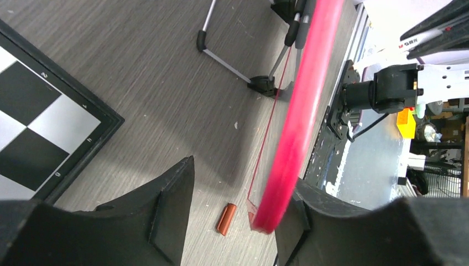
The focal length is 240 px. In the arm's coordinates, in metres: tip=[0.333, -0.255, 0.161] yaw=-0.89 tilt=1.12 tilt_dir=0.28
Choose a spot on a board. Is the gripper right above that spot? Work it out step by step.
Board: pixel (59, 123)
Going straight down, the gripper lands at: (148, 161)
Gap right in the image ≈ -0.083 m
Gap up in the image ≈ 0.031 m
Image right, in the arm's axes = (cos(yaw), sin(yaw)) = (cos(-0.89), sin(-0.89)) = (0.629, -0.777)
Image up, in the arm's axes = (-sin(yaw), cos(yaw)) = (0.777, 0.629)
Move = gap right × image right + gap up × image up = -0.083 × (0.629, -0.777) + 0.031 × (0.777, 0.629) = (-0.028, 0.084) m
New position = tip + move = (0.333, -0.255) + (-0.028, 0.084) = (0.305, -0.171) m
Distance to move = √((-0.028)² + 0.084²) = 0.089 m
Lined up (within 0.02 m)? 0.089 ≥ 0.02, so no
